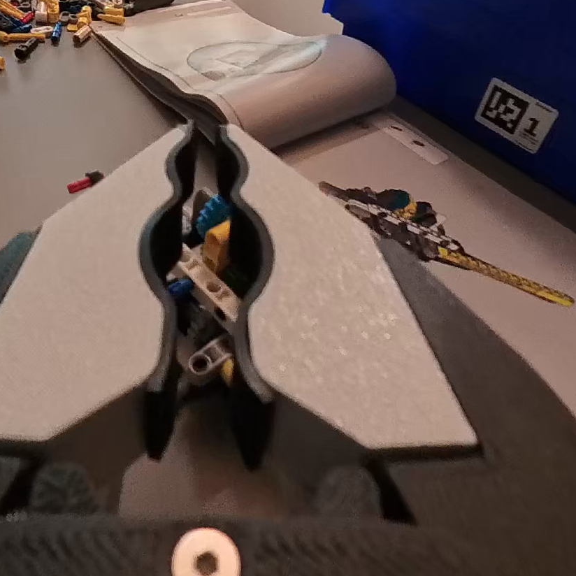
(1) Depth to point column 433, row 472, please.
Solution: Point column 433, row 472 is at a depth of 2.7 inches.
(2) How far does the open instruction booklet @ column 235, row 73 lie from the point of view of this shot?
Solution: From the viewpoint of this photo, the open instruction booklet @ column 235, row 73 is 12.2 inches away.
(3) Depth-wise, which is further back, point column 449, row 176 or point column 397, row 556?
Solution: Between point column 449, row 176 and point column 397, row 556, the more distant from the lens is point column 449, row 176.
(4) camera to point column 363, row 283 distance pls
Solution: The distance between the lens and point column 363, row 283 is 3.5 inches.
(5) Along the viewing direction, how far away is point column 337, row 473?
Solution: Seen from the camera, point column 337, row 473 lies at a depth of 2.6 inches.
